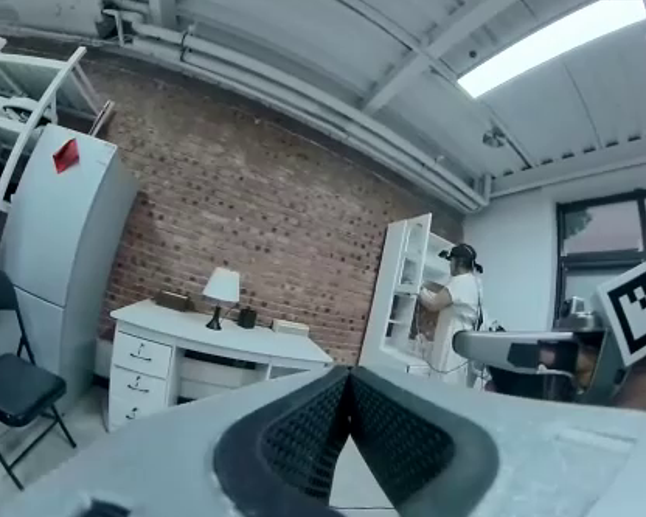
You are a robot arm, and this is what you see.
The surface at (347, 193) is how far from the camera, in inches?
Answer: 85 inches, roughly.
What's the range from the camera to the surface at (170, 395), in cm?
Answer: Somewhere near 109 centimetres.
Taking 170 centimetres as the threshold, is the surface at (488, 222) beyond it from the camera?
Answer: Yes.
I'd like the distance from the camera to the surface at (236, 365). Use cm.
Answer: I'd say 167 centimetres.
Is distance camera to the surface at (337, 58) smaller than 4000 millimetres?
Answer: Yes.
